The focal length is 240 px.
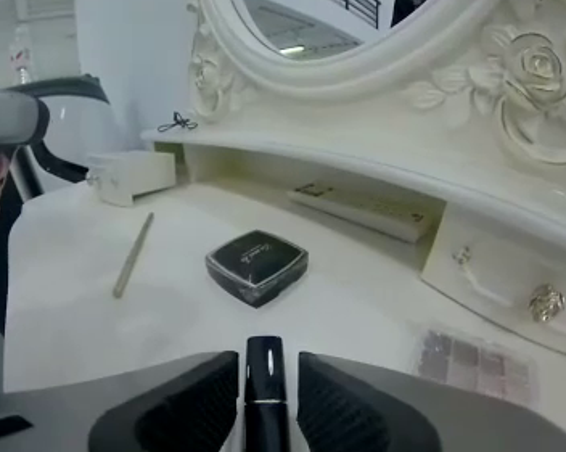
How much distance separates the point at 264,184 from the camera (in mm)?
412

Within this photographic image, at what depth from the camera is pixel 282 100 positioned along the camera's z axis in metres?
0.35

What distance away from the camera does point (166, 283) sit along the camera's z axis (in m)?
0.19

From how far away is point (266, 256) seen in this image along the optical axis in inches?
7.59

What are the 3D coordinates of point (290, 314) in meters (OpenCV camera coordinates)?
(0.006, 0.062, 0.165)

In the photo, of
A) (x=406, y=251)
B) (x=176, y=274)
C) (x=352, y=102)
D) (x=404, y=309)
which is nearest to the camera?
(x=404, y=309)

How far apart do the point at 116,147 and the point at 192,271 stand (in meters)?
0.79

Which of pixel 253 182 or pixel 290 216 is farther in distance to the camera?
pixel 253 182

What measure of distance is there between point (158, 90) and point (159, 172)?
48.8cm

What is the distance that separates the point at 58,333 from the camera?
0.13 metres

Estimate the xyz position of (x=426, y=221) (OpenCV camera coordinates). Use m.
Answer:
(0.154, -0.006, 0.242)

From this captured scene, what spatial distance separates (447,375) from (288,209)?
0.25 meters

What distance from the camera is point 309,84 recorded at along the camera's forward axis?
302 millimetres

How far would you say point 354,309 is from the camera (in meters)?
0.17

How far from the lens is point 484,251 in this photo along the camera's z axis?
0.14 m

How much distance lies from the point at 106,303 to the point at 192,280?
7.4cm

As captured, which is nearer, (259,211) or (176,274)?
(176,274)
